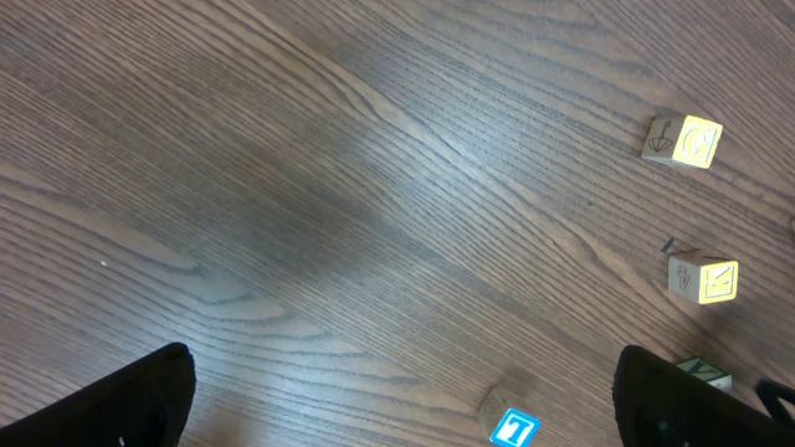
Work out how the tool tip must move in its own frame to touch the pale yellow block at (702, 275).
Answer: 0.220 m to the right, 0.088 m down and 0.174 m forward
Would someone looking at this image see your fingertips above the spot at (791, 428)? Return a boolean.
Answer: true
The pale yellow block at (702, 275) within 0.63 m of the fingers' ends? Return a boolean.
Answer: true
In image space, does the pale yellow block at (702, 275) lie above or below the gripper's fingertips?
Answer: above
